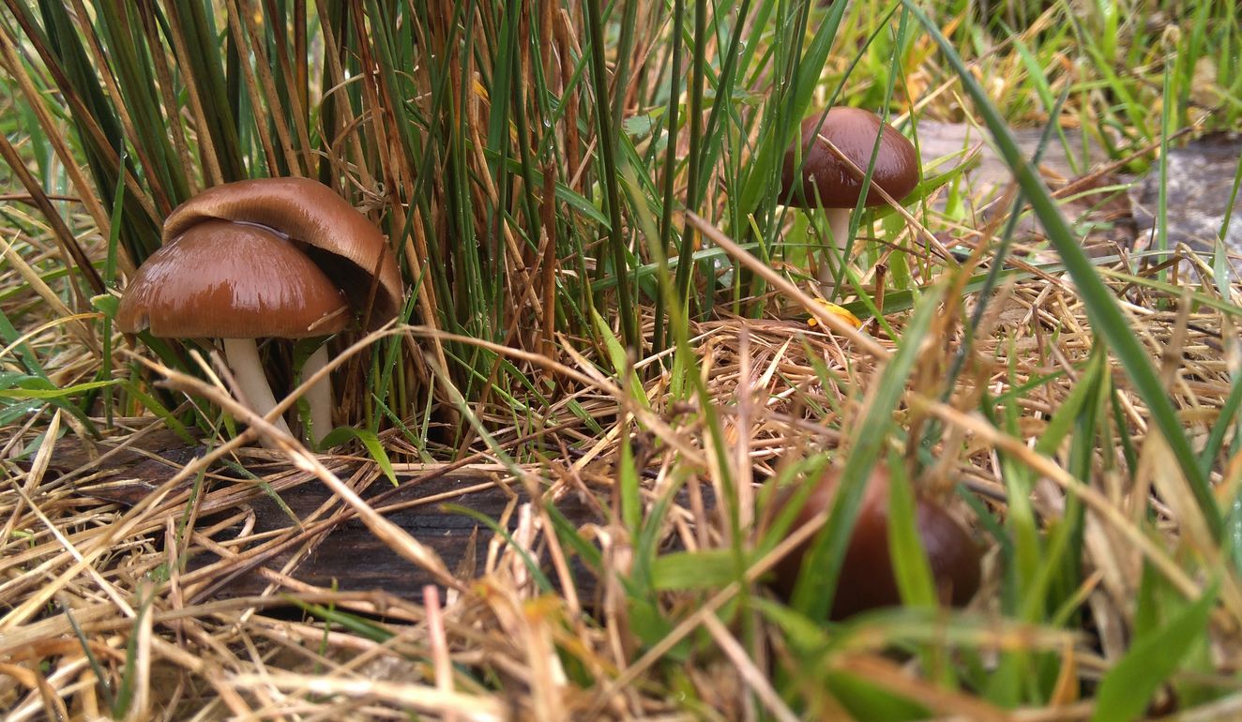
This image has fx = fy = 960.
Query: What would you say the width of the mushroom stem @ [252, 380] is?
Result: 0.6 cm.
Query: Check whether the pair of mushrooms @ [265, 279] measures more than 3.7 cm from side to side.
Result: Yes.
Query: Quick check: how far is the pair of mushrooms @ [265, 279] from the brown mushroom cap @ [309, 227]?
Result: 1.2 cm.
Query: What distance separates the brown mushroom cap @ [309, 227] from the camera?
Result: 17.9 cm.
